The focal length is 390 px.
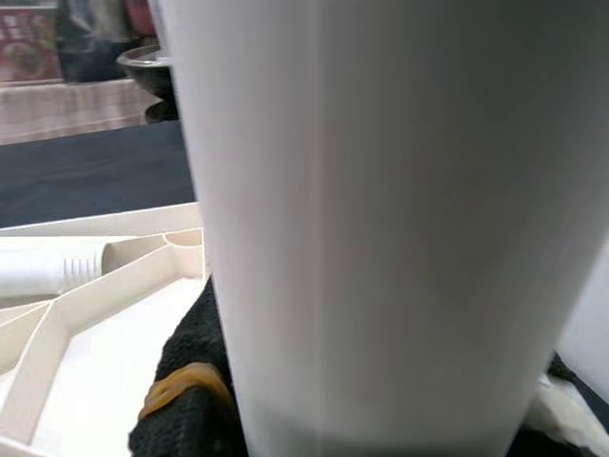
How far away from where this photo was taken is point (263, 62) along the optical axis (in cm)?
4.0

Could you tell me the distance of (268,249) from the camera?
5.0 cm

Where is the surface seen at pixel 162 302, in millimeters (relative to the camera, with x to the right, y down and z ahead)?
(-90, 48, 238)

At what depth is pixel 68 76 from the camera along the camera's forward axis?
0.750 meters

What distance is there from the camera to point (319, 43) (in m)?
0.037

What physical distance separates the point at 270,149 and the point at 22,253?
245 millimetres

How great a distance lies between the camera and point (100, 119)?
768mm

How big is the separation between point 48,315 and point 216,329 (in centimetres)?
19.1

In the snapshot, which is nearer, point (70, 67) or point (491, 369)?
point (491, 369)

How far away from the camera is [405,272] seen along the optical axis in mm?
47

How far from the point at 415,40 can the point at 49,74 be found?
0.916 meters

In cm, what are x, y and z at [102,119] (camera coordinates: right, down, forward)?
(-41.3, -21.5, 76.8)

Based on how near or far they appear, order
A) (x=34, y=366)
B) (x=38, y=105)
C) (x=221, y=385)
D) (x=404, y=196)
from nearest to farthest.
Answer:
(x=404, y=196) → (x=221, y=385) → (x=34, y=366) → (x=38, y=105)

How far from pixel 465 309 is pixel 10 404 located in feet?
0.689

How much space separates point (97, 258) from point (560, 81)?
249mm

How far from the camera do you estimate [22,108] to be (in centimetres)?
72.6

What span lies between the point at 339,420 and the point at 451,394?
0.018 metres

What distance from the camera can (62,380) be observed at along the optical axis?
0.199 m

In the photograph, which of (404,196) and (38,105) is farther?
(38,105)

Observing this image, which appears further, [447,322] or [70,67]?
[70,67]

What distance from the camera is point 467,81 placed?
37mm

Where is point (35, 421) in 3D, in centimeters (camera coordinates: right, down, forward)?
(-12.4, 9.0, 17.3)

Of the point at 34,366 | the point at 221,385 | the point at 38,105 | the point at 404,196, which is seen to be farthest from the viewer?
the point at 38,105
